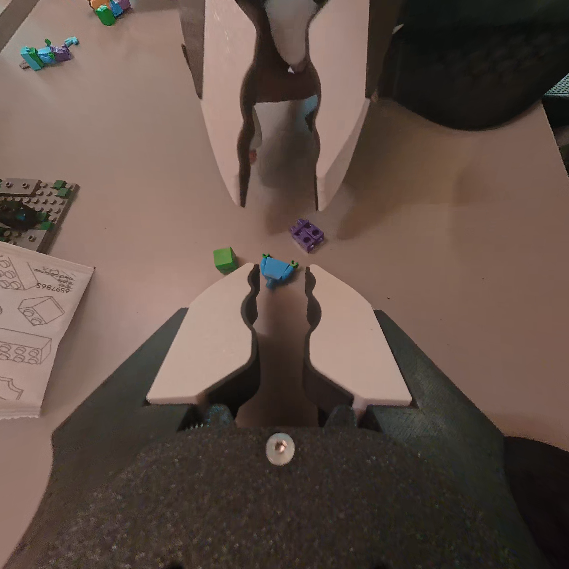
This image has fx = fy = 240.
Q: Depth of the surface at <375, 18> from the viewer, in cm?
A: about 10.2 cm
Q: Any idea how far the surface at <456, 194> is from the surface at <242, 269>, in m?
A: about 0.161 m
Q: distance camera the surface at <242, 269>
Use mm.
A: about 118 mm
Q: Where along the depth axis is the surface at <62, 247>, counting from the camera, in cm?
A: about 18.5 cm
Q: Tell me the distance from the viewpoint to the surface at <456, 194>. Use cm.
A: about 16.8 cm
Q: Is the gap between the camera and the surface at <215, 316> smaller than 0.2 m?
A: yes
